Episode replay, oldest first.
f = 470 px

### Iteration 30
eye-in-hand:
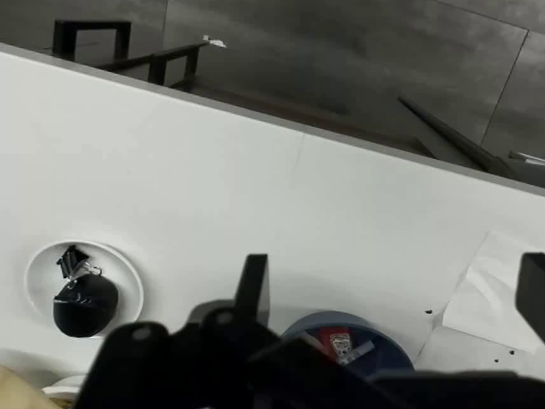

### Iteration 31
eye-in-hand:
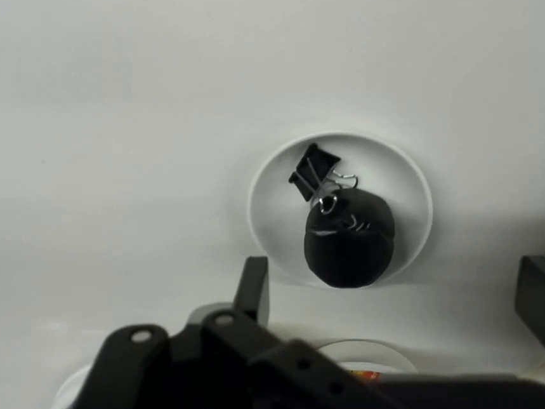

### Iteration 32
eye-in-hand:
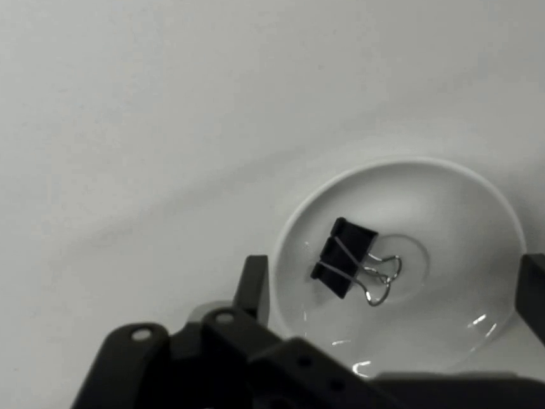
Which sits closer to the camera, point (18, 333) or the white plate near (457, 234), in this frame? The white plate near (457, 234)
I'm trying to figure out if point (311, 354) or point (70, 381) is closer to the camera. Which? Point (311, 354)
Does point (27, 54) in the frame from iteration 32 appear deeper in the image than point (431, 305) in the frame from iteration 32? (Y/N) N
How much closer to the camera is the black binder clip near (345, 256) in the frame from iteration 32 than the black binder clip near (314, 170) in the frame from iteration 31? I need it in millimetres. 76 mm
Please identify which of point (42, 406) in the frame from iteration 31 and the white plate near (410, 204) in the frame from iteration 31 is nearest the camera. The white plate near (410, 204) in the frame from iteration 31
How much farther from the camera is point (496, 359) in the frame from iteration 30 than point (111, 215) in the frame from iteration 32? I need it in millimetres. 299 mm
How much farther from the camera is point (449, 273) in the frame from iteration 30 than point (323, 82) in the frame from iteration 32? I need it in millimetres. 288 mm
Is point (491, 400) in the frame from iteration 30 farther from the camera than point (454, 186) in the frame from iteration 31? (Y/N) N
